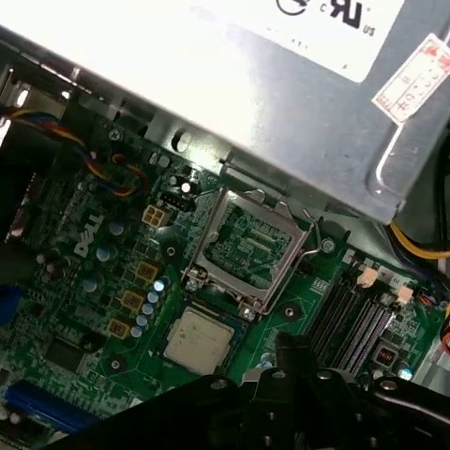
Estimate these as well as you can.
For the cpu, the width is 3 centimetres.
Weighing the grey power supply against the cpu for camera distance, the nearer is the grey power supply.
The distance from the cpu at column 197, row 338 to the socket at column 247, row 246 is 6 centimetres.
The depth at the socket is 21 centimetres.
